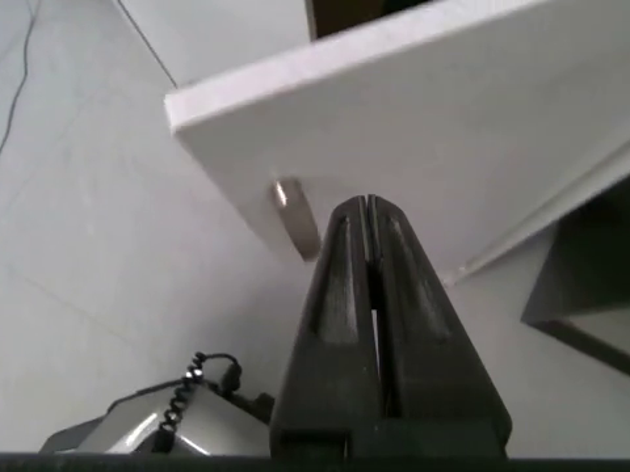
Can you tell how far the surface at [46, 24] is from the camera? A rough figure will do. 121 centimeters
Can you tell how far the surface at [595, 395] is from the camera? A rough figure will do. 87 centimeters
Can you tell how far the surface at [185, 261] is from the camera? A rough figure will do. 105 centimeters
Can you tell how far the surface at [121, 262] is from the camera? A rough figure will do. 107 centimeters
